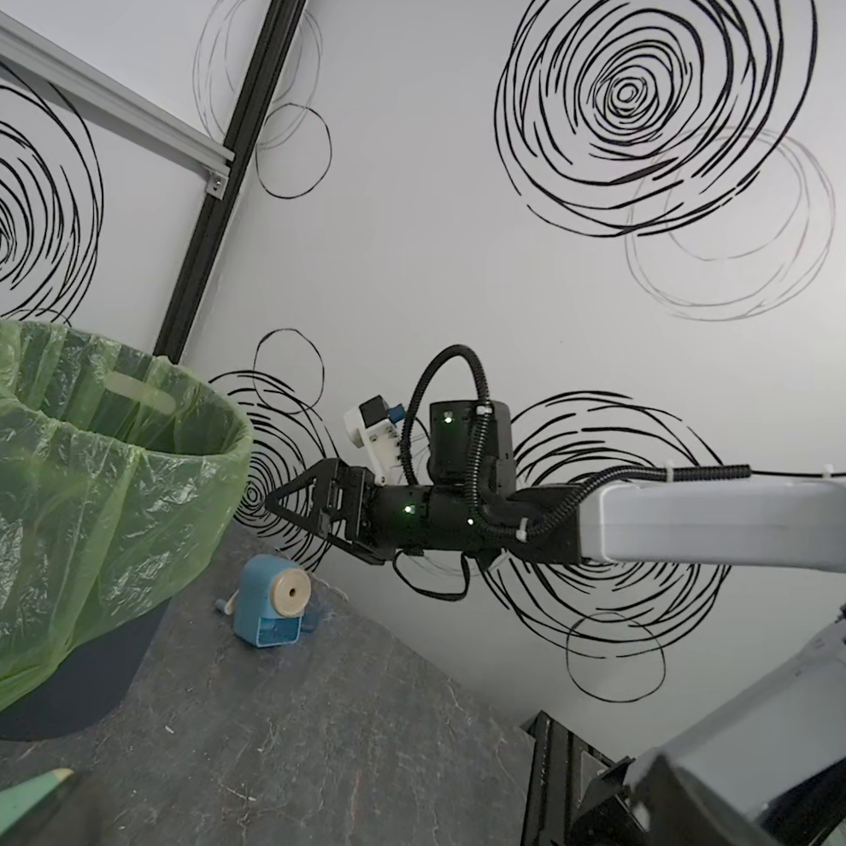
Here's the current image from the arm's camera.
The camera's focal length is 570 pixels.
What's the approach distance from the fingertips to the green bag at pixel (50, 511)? Around 21.7 cm
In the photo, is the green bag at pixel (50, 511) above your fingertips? Yes
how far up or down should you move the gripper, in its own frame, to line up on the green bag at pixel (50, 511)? Down by 7.8 cm
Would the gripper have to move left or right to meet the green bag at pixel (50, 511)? Left
